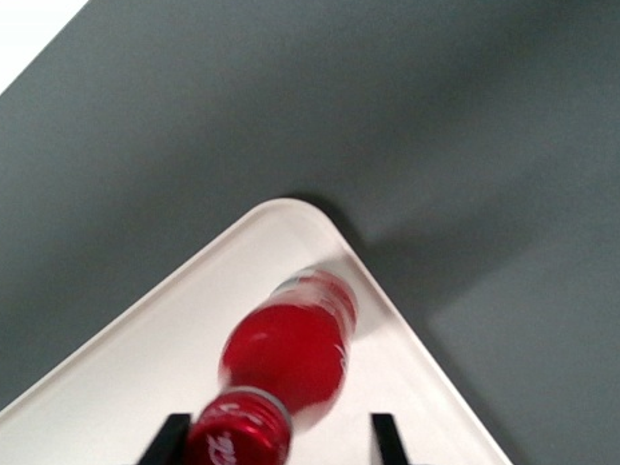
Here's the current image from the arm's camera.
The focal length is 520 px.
If I drew a straight line from the cap at pixel (235, 448) to the tray at pixel (87, 421), how long would it be? Roughly is fine. Write numbers in words. Answer: twenty-five centimetres
how far away is the spot at pixel (528, 349) from the spot at pixel (541, 380)
Roughly is fine. Write numbers in words. Answer: two centimetres
I need the actual distance from the spot at pixel (480, 222) to the spot at pixel (601, 310), not the on-screen one. Roughly is fine. Write numbers in words. Answer: eight centimetres
Is the cap at pixel (235, 448) nearer to the point the photo was taken from than the tray at pixel (87, 421)? Answer yes or no. Answer: yes
how far is the spot at pixel (290, 368) from the spot at pixel (583, 82) in real life
Roughly is fine. Write numbers in words. Answer: twenty-three centimetres
What's the depth to the spot at pixel (601, 310)? Roughly is fine. Write numbers in words. Answer: twenty-nine centimetres
Please tell me the depth of the spot at pixel (541, 380) as seen from the camera. Roughly is fine. Write numbers in words. Answer: twenty-nine centimetres
